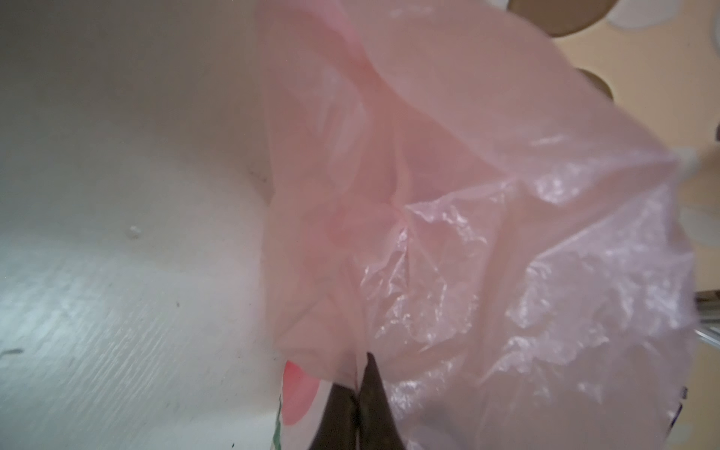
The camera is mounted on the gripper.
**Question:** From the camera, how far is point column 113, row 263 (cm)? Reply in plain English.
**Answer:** Estimated at 8.2 centimetres.

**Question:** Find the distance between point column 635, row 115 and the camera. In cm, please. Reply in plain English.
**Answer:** Looks like 26.4 centimetres.

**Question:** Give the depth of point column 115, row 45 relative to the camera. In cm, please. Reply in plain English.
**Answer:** It's about 6.2 centimetres away.

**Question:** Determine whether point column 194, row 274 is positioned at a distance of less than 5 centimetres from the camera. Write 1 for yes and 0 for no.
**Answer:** 0

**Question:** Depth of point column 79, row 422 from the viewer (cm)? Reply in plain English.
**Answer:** Around 9.6 centimetres.

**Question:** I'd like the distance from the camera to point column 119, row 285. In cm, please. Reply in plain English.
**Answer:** Point column 119, row 285 sits about 8.6 centimetres away.

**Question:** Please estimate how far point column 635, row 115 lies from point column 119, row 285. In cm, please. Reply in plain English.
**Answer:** Roughly 43.3 centimetres.

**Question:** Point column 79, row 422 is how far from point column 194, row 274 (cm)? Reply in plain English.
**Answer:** That's roughly 6.5 centimetres.

